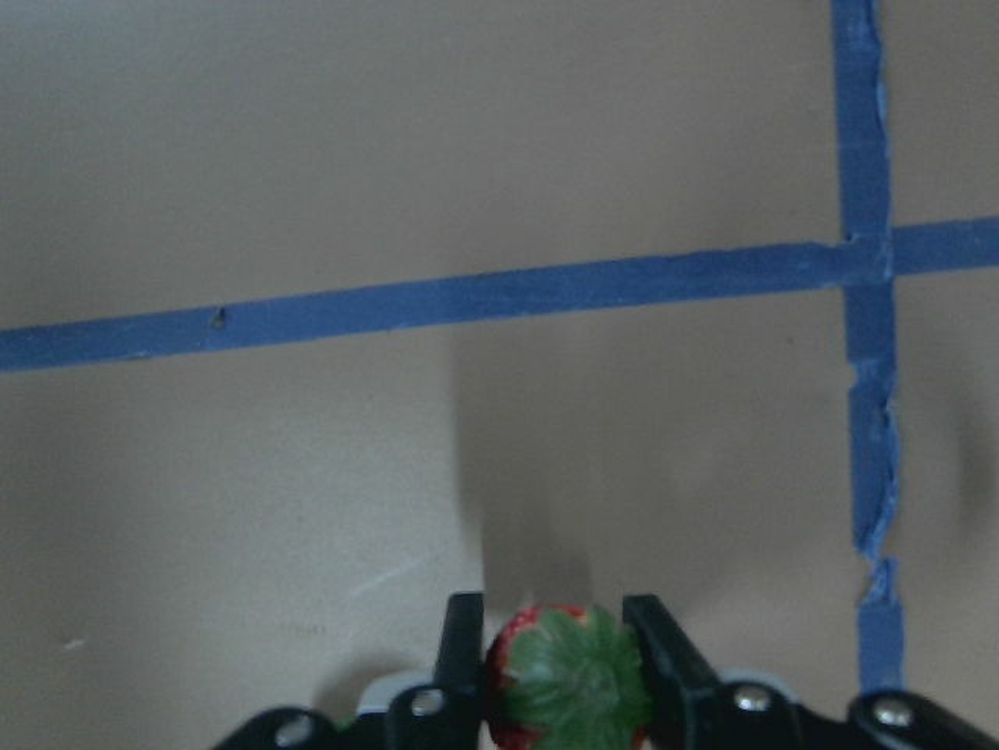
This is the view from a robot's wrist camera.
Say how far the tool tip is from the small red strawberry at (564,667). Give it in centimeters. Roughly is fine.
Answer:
I estimate 3 cm.
